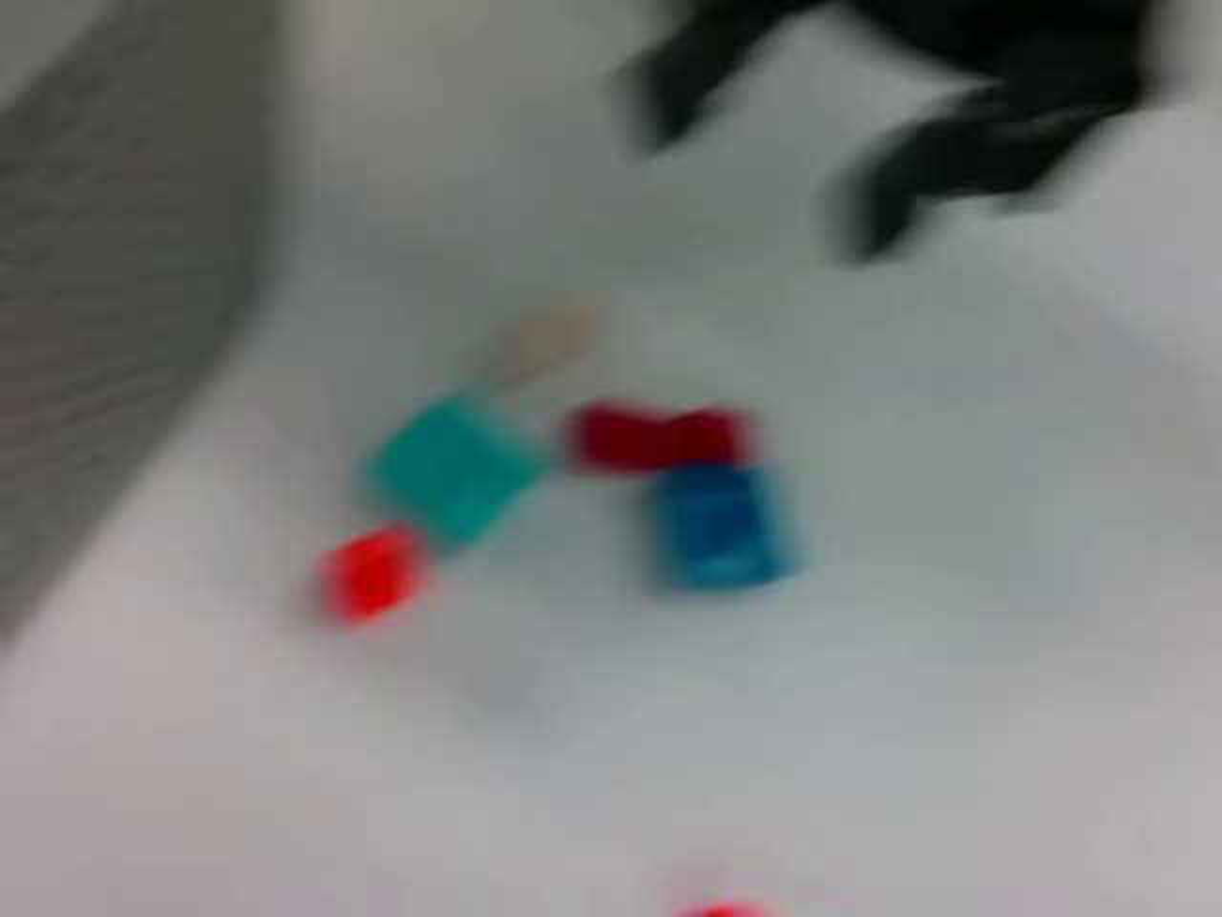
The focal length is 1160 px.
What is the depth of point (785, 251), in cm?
38.1
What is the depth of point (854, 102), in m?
0.430
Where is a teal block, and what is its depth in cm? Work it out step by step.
Position in the image: (455, 469)
Edge pixels: (409, 428), (497, 516)
Apparent size = sqrt((497 - 409)^2 + (516 - 428)^2) = 124 px
Actual size: about 3.2 cm
Depth = focal length * actual size / apparent size = 1160 * 3.2 / 124 = 29.9 cm
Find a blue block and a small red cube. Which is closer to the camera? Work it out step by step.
Blue block: pixel (715, 514), depth: about 31.5 cm
Small red cube: pixel (375, 572), depth: about 27.4 cm
Comparison: 27.4 < 31.5
Closer: small red cube
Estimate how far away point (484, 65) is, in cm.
38.2
